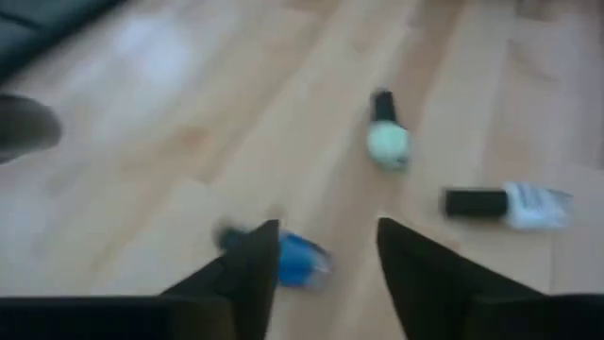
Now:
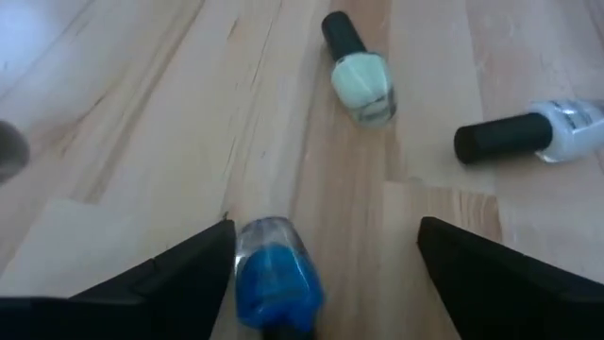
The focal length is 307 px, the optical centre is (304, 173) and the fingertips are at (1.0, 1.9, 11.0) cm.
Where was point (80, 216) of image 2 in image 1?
[199, 192]
